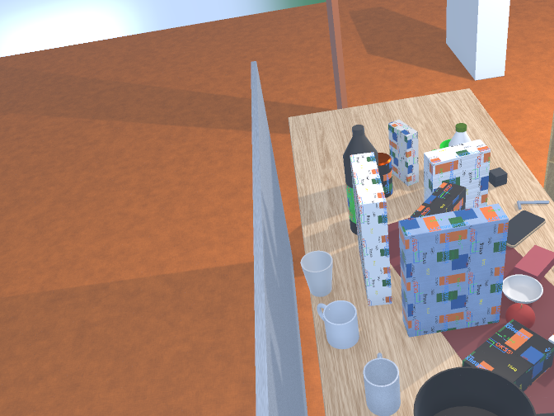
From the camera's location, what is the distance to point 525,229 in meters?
1.50

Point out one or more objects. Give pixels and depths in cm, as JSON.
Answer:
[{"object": "block", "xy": [498, 177], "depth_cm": 166.3}, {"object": "mug", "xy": [382, 394], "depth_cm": 111.1}]

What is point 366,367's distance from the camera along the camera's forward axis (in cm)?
114.1

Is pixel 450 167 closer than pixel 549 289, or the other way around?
pixel 549 289

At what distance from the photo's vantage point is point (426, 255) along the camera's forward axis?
1160 mm

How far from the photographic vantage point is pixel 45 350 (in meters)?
2.41

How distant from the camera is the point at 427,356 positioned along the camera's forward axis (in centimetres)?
124.9

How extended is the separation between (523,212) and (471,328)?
434mm

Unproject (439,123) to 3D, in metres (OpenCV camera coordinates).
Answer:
(0.559, -0.290, 2.018)

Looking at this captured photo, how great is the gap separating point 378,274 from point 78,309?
5.537 feet

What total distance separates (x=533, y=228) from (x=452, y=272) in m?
0.44

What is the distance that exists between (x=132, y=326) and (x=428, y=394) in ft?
5.33

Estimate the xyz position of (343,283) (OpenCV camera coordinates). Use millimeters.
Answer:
(165, 188, 1464)

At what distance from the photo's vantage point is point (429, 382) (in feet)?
3.50

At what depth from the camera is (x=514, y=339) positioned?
117.0cm

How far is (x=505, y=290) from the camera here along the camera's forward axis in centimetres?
135.0

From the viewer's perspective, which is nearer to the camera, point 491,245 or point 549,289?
point 491,245

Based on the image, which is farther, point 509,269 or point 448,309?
point 509,269
